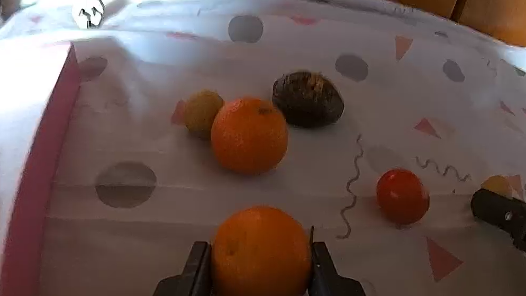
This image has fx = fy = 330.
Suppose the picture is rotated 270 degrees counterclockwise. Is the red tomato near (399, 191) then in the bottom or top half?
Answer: Bottom.
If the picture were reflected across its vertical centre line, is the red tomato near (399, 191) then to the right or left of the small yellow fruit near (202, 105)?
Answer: Left.
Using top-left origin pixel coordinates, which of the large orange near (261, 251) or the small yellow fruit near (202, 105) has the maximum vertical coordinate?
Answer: The large orange.
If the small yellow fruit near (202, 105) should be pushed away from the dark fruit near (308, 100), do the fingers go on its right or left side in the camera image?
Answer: Right.
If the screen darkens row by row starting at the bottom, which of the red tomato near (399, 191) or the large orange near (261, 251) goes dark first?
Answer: The large orange.
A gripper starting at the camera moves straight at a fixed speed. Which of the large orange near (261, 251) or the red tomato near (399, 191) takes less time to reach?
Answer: The large orange.
